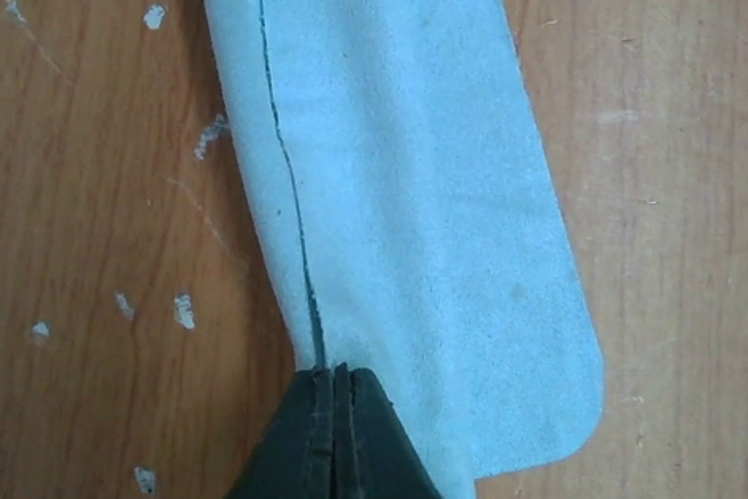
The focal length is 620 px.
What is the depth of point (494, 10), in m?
0.117
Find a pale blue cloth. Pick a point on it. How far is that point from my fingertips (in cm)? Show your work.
Where the fingertips would meet: pixel (332, 409), depth ≈ 9.5 cm
Pale blue cloth: pixel (389, 151), depth ≈ 11.1 cm
Ahead = object depth - fingertip depth = 11.1 - 9.5 = 1.6 cm
Right of the fingertips ≈ 1.0 cm
Down from the fingertips ≈ -4.0 cm
Total distance = √(ahead² + right² + down²) = √(1.6² + 1.0² + (-4.0)²) = 4.4 cm
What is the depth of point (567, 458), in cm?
10.9
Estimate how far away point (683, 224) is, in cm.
11.4
